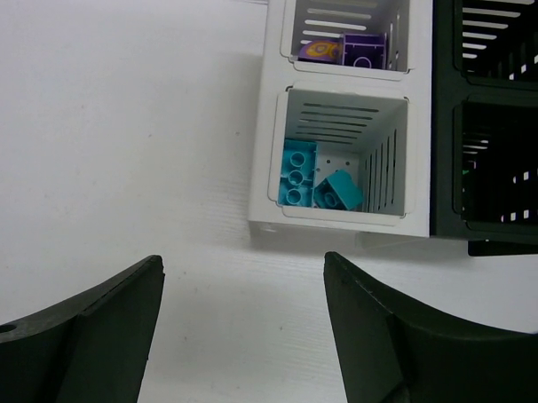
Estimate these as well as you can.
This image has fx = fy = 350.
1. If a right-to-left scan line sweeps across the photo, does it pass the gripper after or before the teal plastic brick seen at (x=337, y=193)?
After.
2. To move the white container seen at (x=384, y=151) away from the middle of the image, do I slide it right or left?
Right.
